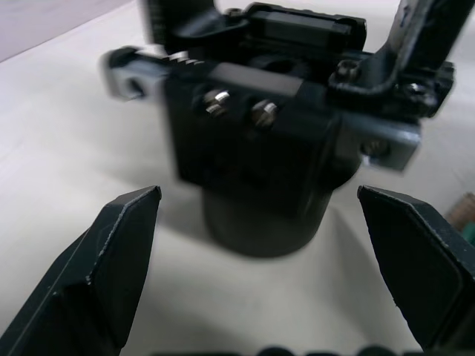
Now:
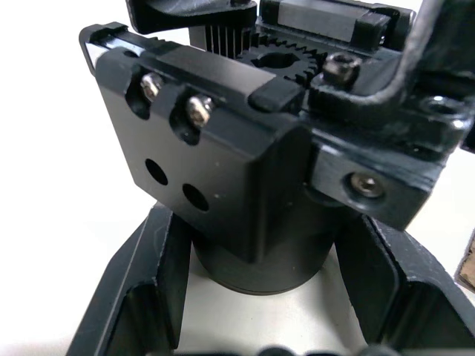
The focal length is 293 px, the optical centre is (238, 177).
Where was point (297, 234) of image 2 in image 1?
on the gripper
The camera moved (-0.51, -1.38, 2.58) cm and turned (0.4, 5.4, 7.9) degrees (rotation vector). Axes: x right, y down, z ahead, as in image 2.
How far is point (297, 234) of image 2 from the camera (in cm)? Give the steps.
Match in image 1: it moves with the camera, so can't triangulate
Depth ≈ 6.1 cm
